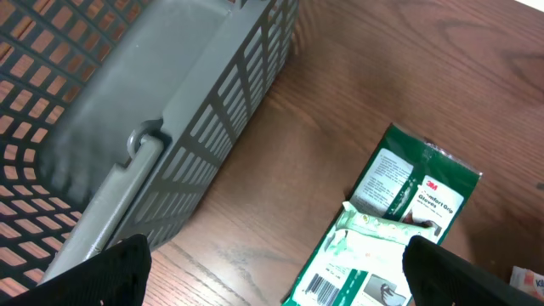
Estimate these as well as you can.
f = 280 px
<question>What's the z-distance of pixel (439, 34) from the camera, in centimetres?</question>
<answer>44.0</answer>
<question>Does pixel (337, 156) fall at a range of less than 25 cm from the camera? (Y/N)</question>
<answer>N</answer>
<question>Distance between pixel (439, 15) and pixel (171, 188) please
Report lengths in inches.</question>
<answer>19.4</answer>
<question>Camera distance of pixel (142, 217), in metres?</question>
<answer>0.181</answer>
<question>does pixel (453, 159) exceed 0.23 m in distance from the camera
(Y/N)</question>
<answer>Y</answer>
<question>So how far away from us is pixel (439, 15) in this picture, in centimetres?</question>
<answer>44.7</answer>
